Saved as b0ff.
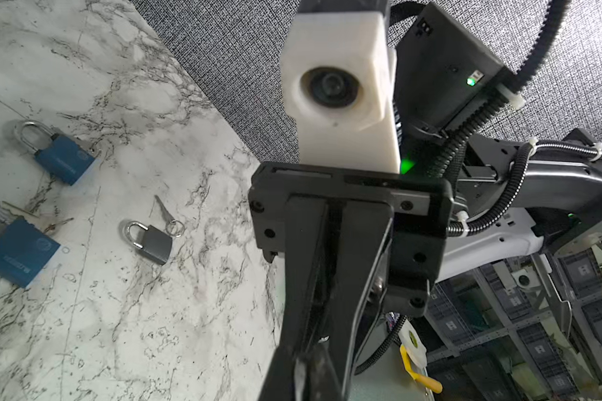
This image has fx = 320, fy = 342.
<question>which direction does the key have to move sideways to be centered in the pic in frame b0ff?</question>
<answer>right</answer>
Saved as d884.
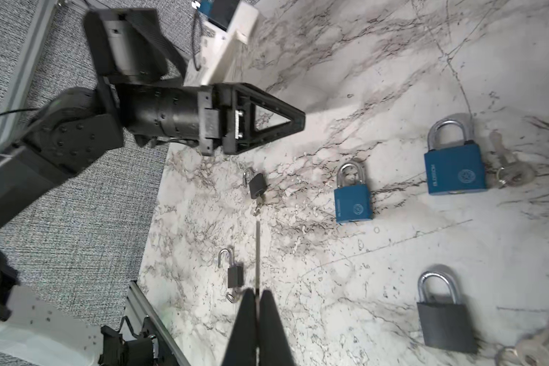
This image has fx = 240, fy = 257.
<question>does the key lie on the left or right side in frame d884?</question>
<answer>right</answer>
